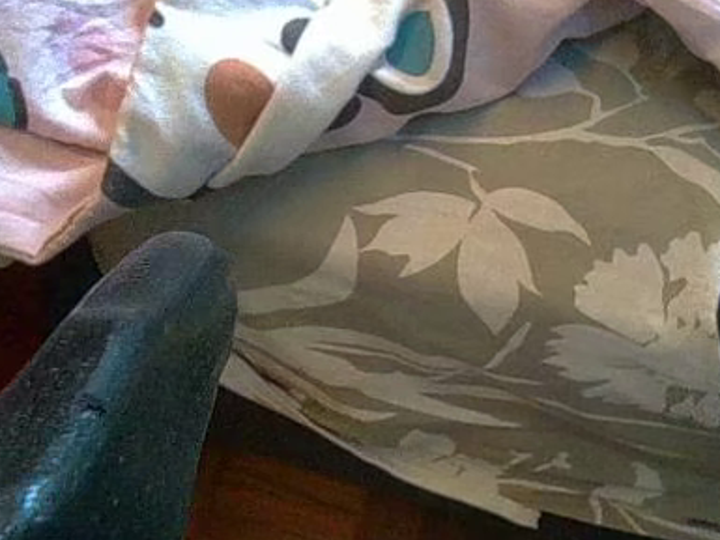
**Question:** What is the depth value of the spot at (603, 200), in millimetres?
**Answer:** 282 mm

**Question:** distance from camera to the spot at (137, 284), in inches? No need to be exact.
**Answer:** 3 in

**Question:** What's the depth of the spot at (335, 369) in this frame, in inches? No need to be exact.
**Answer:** 15 in

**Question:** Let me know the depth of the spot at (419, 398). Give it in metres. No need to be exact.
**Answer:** 0.38 m

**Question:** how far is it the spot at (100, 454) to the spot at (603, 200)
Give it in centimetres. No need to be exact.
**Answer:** 25 cm

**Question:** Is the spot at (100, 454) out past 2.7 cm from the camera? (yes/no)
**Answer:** yes

